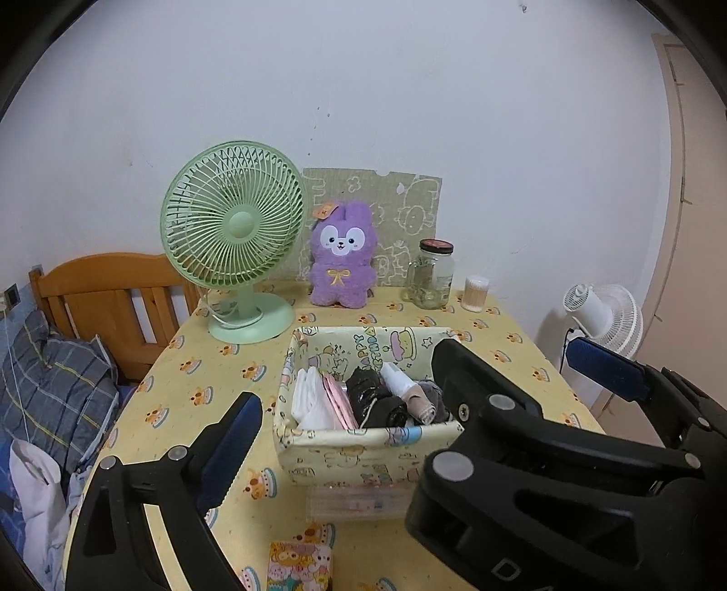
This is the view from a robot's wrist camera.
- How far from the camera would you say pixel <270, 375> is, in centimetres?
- About 38.5cm from the camera.
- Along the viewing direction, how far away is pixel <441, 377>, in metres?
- Roughly 0.098m.
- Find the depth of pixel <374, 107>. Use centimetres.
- It's 48.0cm away.
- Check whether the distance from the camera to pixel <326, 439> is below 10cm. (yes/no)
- No
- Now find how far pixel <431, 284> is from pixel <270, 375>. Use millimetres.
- Just about 365mm.
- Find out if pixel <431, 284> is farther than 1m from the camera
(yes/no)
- No
